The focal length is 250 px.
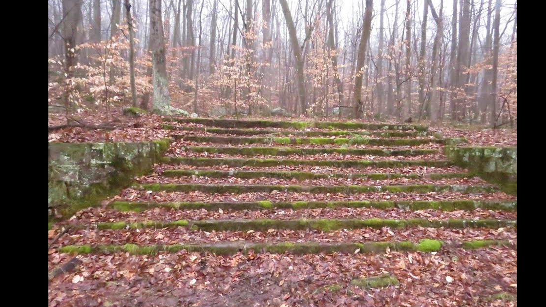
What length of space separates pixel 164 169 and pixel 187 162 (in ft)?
1.88

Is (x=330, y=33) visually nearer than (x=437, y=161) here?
No

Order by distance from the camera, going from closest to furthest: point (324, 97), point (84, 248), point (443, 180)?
1. point (84, 248)
2. point (443, 180)
3. point (324, 97)

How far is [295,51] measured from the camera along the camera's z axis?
561 inches

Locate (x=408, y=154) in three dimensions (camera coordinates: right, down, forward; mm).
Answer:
(3813, 27, 7041)

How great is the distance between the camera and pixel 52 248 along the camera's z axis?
11.7 ft

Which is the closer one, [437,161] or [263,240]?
[263,240]

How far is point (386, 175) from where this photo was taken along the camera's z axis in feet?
19.4

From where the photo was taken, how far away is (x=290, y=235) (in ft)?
13.4

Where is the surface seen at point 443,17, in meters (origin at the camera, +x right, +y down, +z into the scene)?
(8.89, -7.12, 12.89)

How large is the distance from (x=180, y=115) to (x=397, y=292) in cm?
802

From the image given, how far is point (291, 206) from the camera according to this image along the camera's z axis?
4821 millimetres

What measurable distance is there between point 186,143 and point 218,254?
4.00 meters

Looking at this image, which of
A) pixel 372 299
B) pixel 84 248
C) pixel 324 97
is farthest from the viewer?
pixel 324 97

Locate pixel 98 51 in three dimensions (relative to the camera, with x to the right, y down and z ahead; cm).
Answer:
(-780, -458, 1168)

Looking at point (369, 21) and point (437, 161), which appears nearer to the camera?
point (437, 161)

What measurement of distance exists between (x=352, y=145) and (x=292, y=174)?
2.73 m

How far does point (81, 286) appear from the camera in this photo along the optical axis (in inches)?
120

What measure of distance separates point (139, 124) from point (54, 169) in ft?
10.3

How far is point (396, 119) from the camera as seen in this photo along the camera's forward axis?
12953mm

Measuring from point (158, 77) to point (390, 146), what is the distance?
7.88 m

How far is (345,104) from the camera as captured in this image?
18.9 meters

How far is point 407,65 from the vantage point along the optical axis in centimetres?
1292
